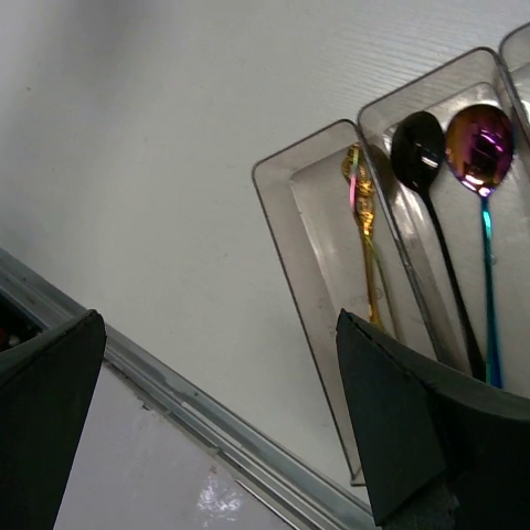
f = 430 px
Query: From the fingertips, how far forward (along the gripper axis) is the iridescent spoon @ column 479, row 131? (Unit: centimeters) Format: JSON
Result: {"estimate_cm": 14.9}
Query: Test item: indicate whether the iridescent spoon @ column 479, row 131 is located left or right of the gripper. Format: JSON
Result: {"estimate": "right"}
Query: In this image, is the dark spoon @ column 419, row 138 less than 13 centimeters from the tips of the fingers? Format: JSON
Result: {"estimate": false}
